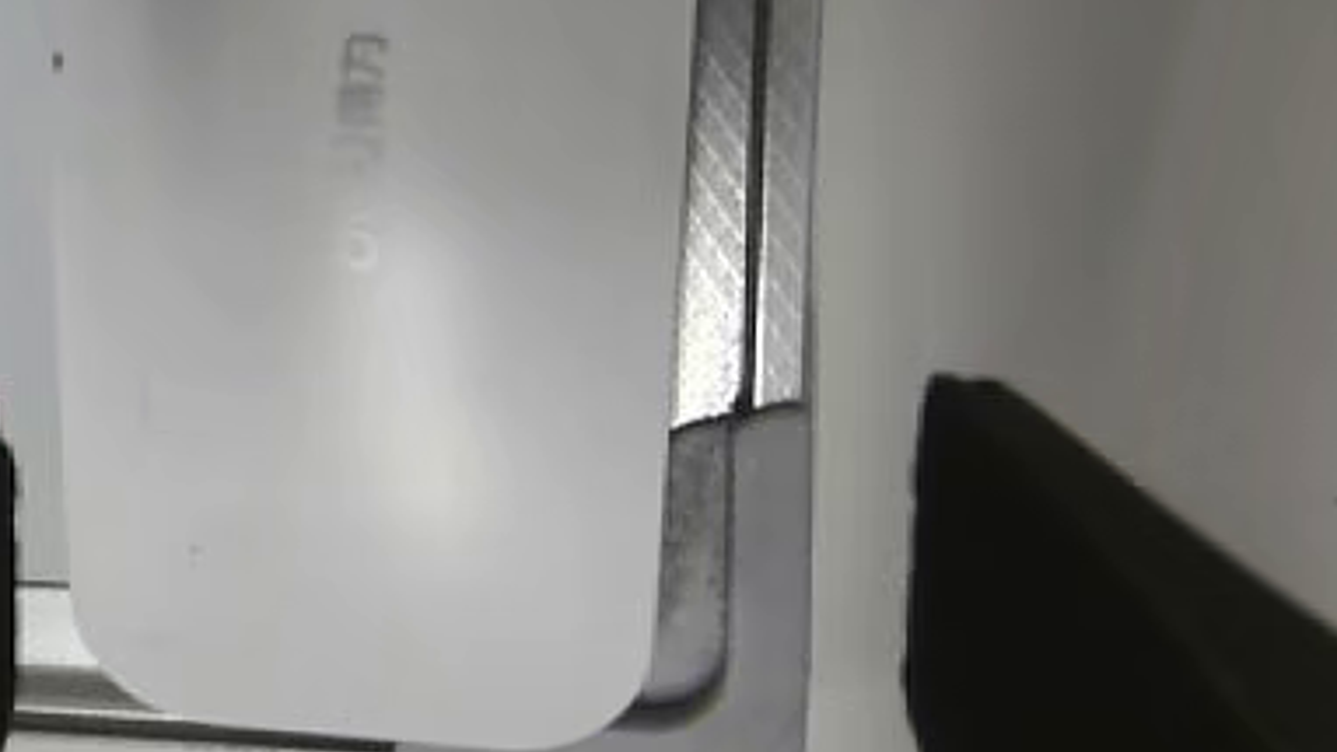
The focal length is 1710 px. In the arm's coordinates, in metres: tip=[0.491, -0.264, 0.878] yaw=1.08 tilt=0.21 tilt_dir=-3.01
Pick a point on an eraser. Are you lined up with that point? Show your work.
Eraser: at (376, 50)
Where the gripper would land: (506, 274)
Error right in the picture: about -0.013 m
Error up in the picture: about 0.022 m
Picture right, in the arm's axes = (cos(yaw), sin(yaw)) = (cos(1.08), sin(1.08)) = (0.471, 0.882)
Picture up, in the arm's axes = (-sin(yaw), cos(yaw)) = (-0.882, 0.471)
Move = error right * picture right + error up * picture up = -0.013 * (0.471, 0.882) + 0.022 * (-0.882, 0.471) = (-0.026, -0.001) m
Target = tip + move = (0.491, -0.264) + (-0.026, -0.001) = (0.465, -0.265) m
Distance to move = sqrt((-0.026)^2 + (-0.001)^2) = 0.026 m
Lined up (within 0.02 m)? 0.026 >= 0.02, so no
